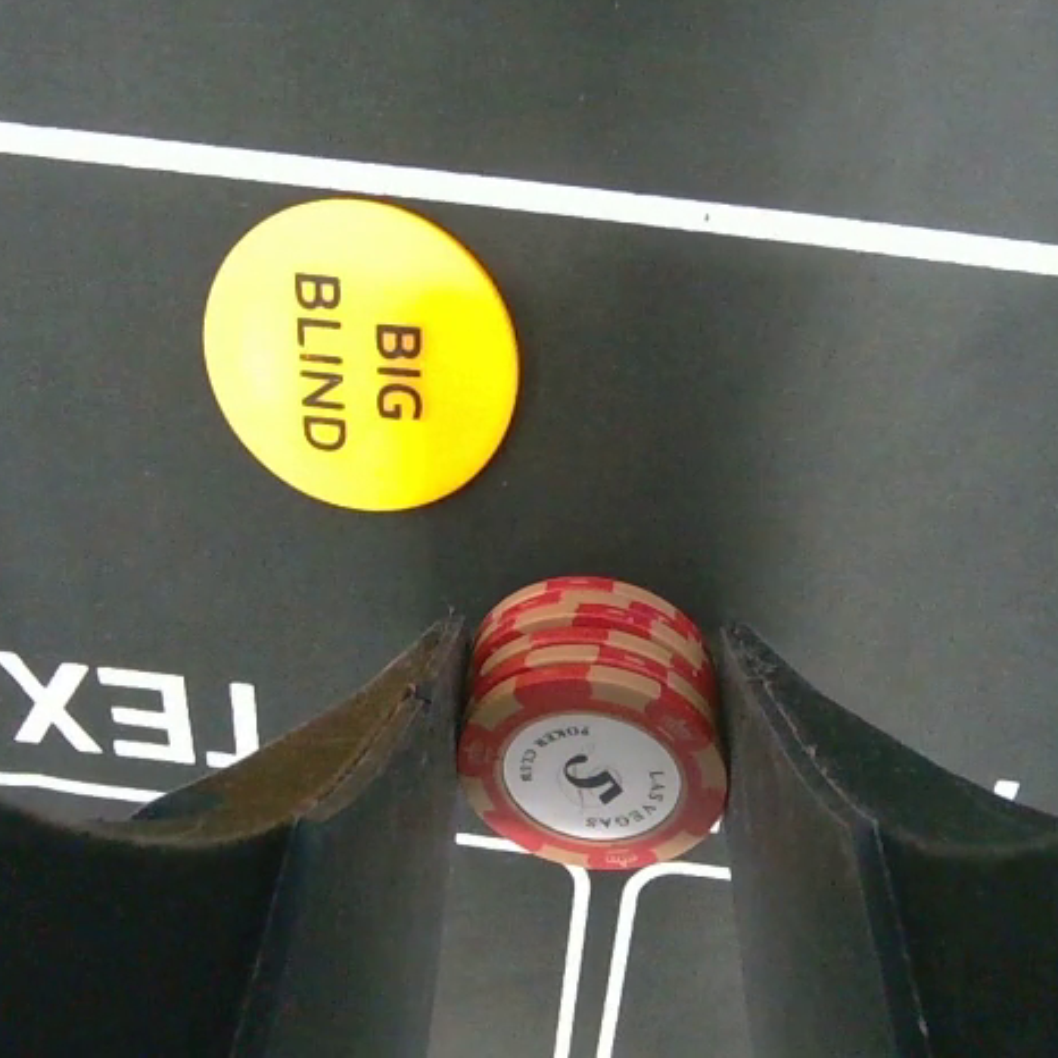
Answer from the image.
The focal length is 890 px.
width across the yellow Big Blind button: 4.9 cm
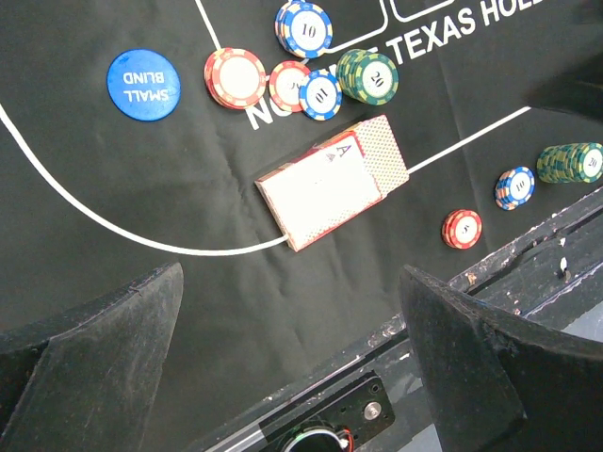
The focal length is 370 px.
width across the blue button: 4.9 cm
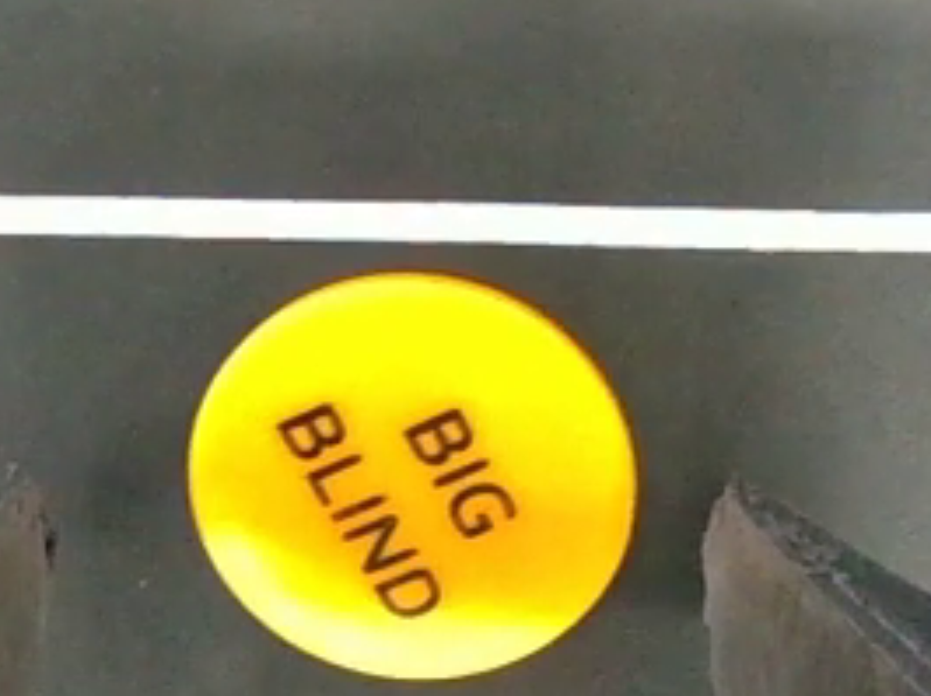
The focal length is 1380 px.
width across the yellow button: 4.9 cm
